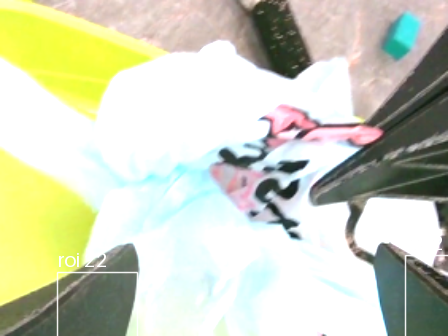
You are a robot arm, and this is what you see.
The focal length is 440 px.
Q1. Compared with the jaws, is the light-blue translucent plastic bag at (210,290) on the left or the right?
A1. left

